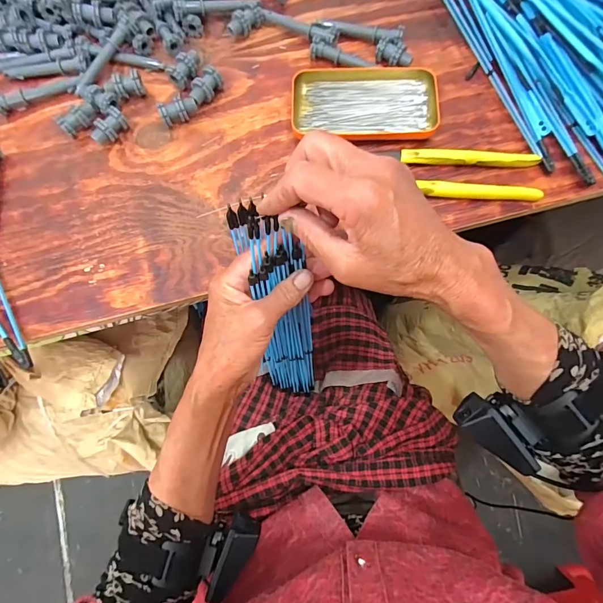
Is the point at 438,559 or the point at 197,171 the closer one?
the point at 438,559

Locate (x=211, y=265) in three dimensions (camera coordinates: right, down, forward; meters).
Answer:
(-0.087, -0.035, 0.376)

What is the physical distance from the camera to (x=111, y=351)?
0.612 m

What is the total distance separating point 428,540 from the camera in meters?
0.427

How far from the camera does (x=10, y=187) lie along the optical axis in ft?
1.324

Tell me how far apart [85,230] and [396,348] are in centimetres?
69.8

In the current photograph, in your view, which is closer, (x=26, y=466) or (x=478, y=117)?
(x=478, y=117)

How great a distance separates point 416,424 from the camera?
1.631 feet

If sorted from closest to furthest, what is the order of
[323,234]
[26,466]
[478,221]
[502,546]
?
[323,234] < [478,221] < [26,466] < [502,546]

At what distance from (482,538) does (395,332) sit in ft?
1.527

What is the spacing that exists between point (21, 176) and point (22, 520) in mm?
1063

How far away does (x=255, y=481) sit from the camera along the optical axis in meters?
0.485

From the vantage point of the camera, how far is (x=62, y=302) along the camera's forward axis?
37.4 cm

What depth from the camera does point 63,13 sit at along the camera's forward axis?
1.425ft

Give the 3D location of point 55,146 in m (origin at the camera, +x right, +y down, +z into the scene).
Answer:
(-0.260, -0.164, 0.415)

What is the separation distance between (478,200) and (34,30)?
0.510 metres

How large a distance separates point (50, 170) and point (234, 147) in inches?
7.58

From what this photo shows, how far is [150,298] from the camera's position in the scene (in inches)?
14.57

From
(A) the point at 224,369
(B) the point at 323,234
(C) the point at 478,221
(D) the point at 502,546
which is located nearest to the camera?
(B) the point at 323,234

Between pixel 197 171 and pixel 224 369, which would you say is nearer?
pixel 224 369

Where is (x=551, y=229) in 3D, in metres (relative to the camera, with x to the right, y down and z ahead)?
(0.642, -0.186, 1.007)

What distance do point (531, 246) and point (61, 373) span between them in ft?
3.596

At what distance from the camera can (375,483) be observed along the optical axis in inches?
18.43
